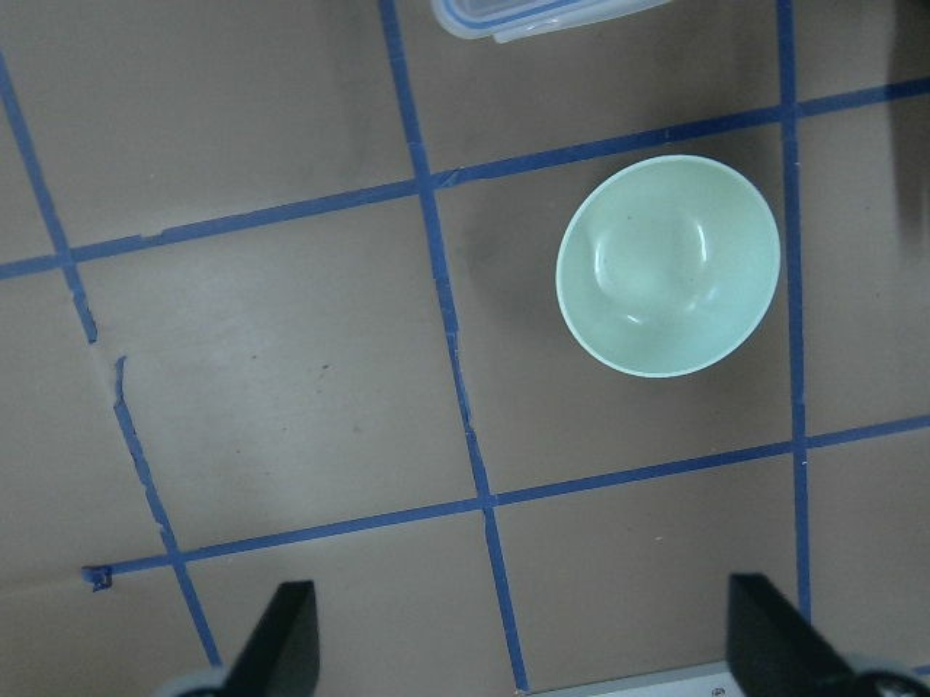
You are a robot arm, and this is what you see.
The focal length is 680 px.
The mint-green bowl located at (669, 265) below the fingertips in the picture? no
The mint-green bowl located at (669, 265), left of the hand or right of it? right
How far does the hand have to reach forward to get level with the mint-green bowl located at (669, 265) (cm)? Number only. 30.6
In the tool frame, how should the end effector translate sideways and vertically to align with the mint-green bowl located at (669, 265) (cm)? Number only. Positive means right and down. [12.2, -8.1]
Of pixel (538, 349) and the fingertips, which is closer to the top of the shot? pixel (538, 349)
